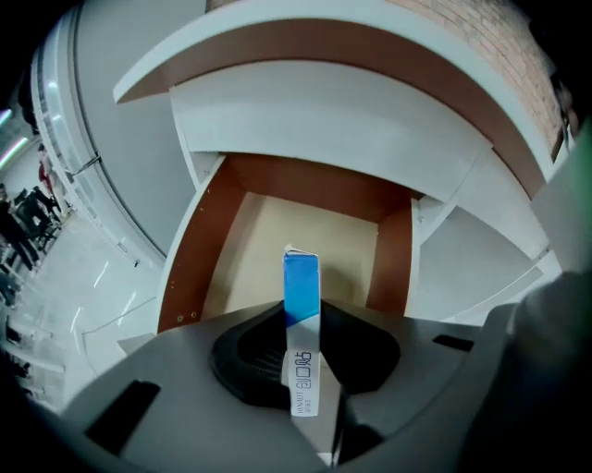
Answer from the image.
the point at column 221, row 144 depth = 13 centimetres
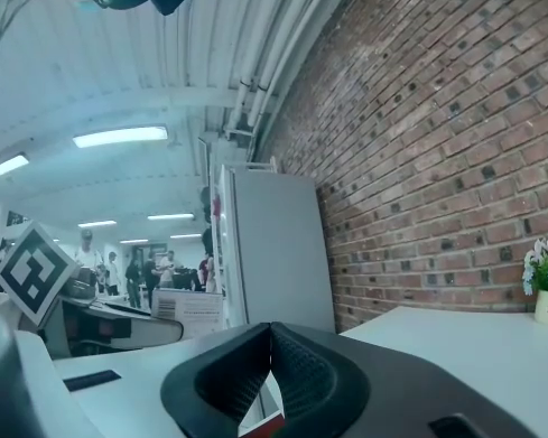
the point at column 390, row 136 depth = 60 centimetres
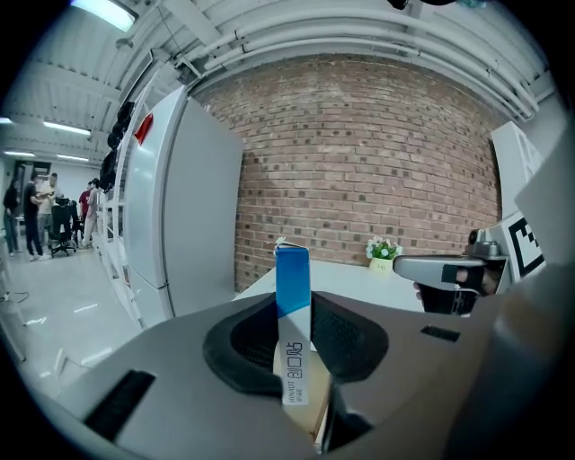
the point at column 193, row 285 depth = 57 centimetres
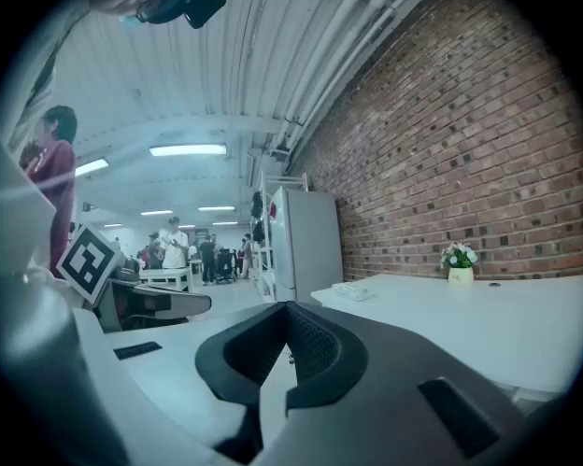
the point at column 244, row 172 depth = 296 centimetres
